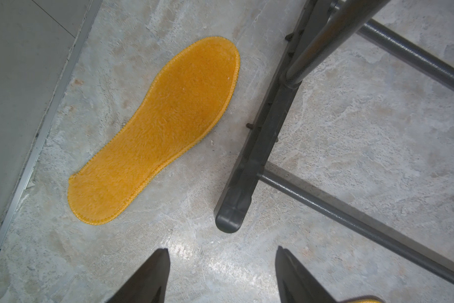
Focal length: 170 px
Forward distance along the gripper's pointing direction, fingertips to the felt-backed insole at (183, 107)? 0.13 m
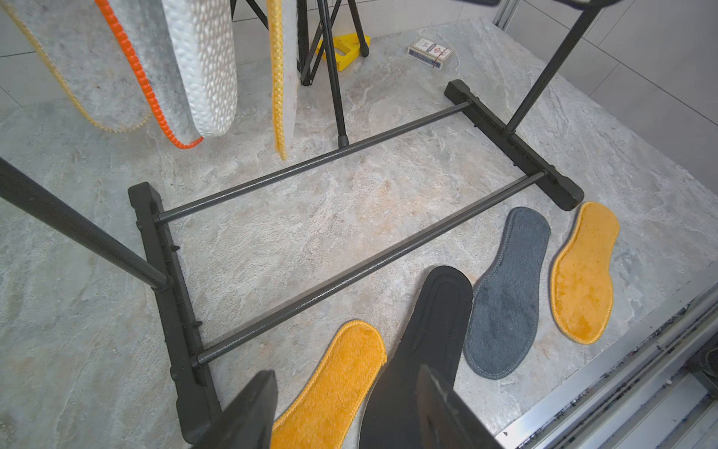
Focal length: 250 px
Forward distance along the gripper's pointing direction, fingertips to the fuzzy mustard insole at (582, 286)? 0.21 m
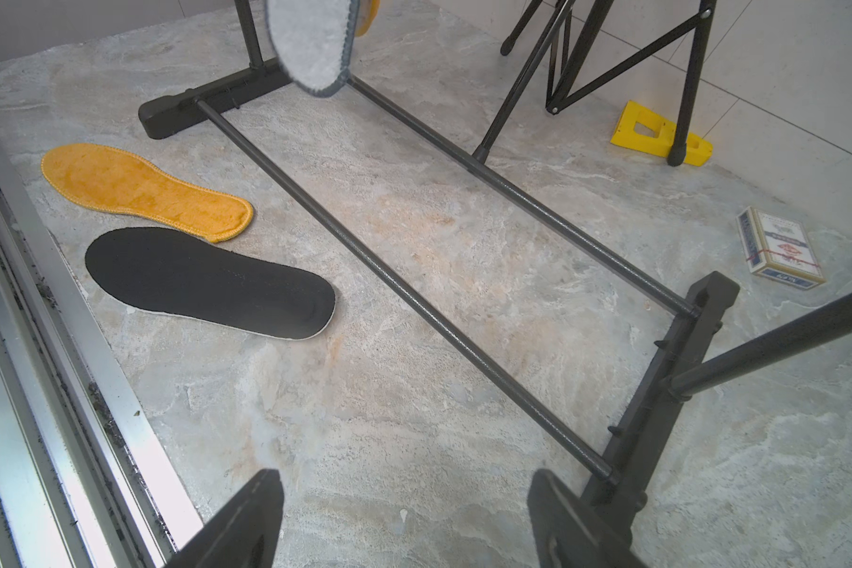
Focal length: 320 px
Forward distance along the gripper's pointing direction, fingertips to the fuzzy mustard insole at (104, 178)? 0.29 m
